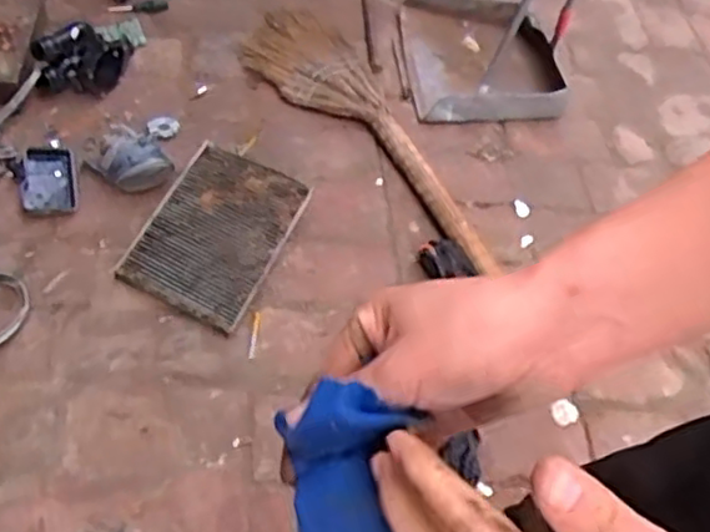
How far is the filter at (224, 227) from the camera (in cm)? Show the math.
Edges: (258, 162), (175, 310)
Physical size ≈ 26.4 cm
Size in the image = sqrt((258 - 175)^2 + (310 - 162)^2) = 170 px
Focal length ≈ 770 px
Depth = focal length * physical size / size in the image = 770 * 26.4 / 170 = 119.6 cm
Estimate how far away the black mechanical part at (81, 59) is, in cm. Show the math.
Edges: (30, 52), (132, 52)
Physical size ≈ 17.7 cm
Size in the image = 132 - 30 = 102 px
Depth = focal length * physical size / size in the image = 770 * 17.7 / 102 = 133.6 cm
